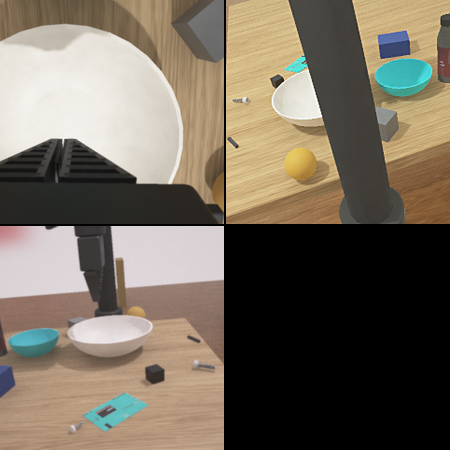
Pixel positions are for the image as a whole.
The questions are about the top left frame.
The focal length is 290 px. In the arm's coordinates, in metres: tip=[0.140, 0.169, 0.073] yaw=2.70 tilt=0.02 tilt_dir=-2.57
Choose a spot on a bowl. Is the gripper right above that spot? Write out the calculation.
Bowl: at (66, 103)
Where the gripper would land: (69, 102)
Gap right in the image ≈ -0.002 m
Gap up in the image ≈ 0.000 m
Image right, in the arm's axes = (cos(yaw), sin(yaw)) = (cos(2.70), sin(2.70)) = (-0.904, 0.427)
Image up, in the arm's axes = (-sin(yaw), cos(yaw)) = (-0.427, -0.904)
Move = gap right × image right + gap up × image up = -0.002 × (-0.904, 0.427) + 0.000 × (-0.427, -0.904) = (0.002, -0.001) m
Target = tip + move = (0.140, 0.169) + (0.002, -0.001) = (0.142, 0.168) m
Distance to move = √(0.002² + (-0.001)²) = 0.002 m
Lined up (within 0.02 m)? 0.002 < 0.02, so yes
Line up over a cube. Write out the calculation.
Cube: at (215, 28)
Where the gripper would land: (69, 102)
Gap right in the image ≈ 0.112 m
Gap up in the image ≈ 0.066 m
Image right, in the arm's axes = (cos(yaw), sin(yaw)) = (cos(2.70), sin(2.70)) = (-0.904, 0.427)
Image up, in the arm's axes = (-sin(yaw), cos(yaw)) = (-0.427, -0.904)
Move = gap right × image right + gap up × image up = 0.112 × (-0.904, 0.427) + 0.066 × (-0.427, -0.904) = (-0.129, -0.012) m
Target = tip + move = (0.140, 0.169) + (-0.129, -0.012) = (0.011, 0.157) m
Distance to move = √((-0.129)² + (-0.012)²) = 0.130 m
Already lined up (within 0.02 m)? 0.130 ≥ 0.02, so no
